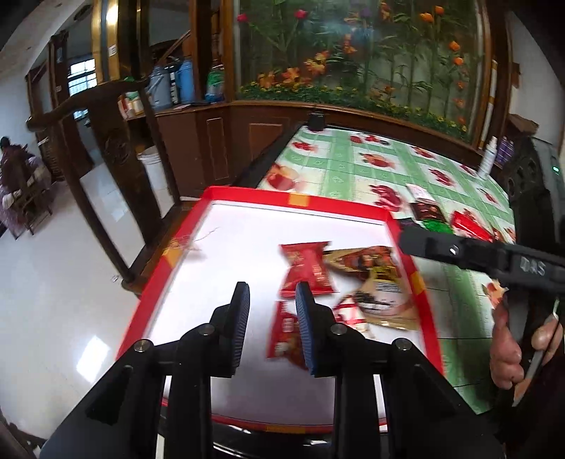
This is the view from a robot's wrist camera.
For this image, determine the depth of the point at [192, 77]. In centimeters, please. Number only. 118.3
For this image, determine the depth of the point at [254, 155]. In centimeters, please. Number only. 150.1
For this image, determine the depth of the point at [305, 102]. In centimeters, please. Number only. 120.4
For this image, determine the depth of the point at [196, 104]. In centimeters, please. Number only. 129.0
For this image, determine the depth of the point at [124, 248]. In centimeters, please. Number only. 131.2
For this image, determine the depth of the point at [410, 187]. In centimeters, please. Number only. 37.5
